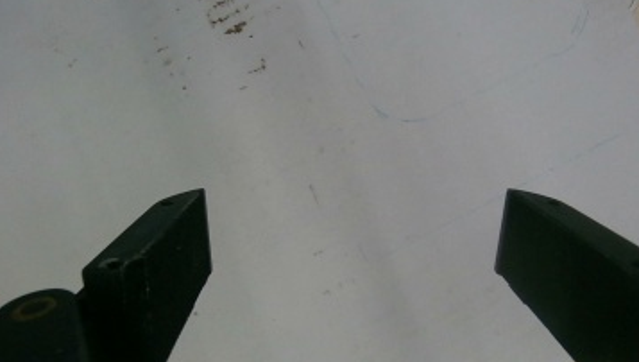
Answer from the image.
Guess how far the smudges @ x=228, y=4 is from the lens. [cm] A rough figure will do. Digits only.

28

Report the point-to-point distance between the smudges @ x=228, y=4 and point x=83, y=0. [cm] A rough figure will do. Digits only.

10

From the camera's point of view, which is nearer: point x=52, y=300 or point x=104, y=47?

point x=52, y=300

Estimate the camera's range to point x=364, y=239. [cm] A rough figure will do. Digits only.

27

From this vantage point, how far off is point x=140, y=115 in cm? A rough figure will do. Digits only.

27

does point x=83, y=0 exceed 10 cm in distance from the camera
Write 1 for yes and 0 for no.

1

